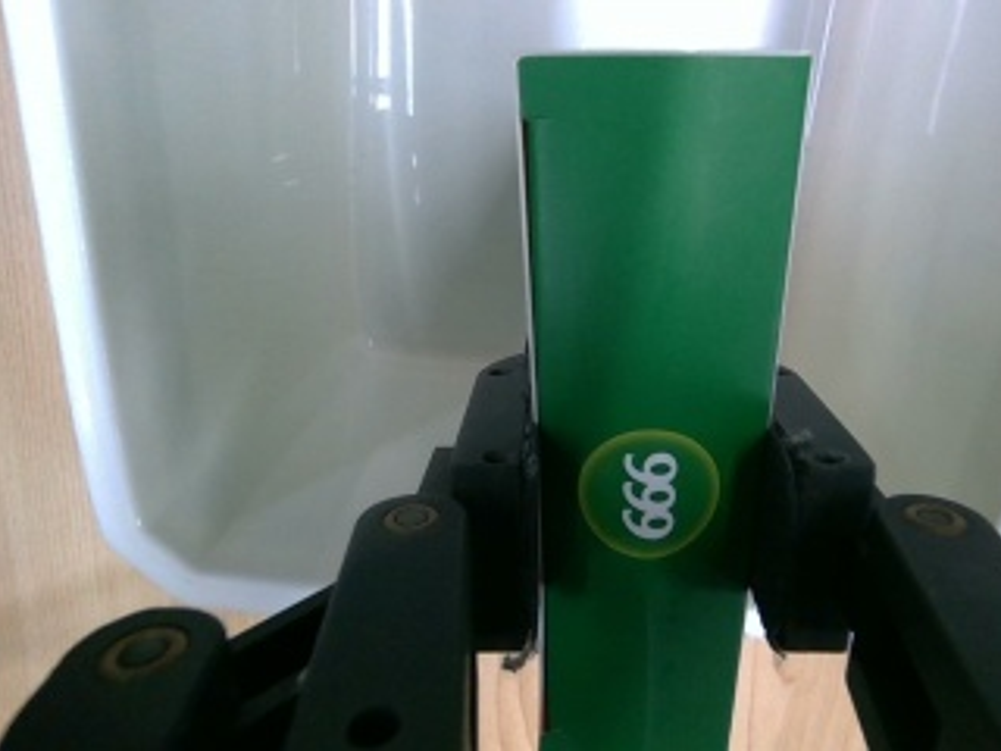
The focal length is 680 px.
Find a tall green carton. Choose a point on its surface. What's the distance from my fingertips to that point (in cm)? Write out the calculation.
Where the fingertips would meet: at (631, 414), depth ≈ 11.2 cm
Tall green carton: at (658, 132), depth ≈ 7.5 cm
Ahead = object depth − fingertip depth = 7.5 − 11.2 = -3.7 cm
Right of the fingertips ≈ 0.0 cm
Down from the fingertips ≈ -3.3 cm
Distance = √(ahead² + right² + down²) = √((-3.7)² + 0.0² + (-3.3)²) = 5.0 cm
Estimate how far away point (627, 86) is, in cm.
7.3
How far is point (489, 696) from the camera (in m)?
0.301
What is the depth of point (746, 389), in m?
0.085
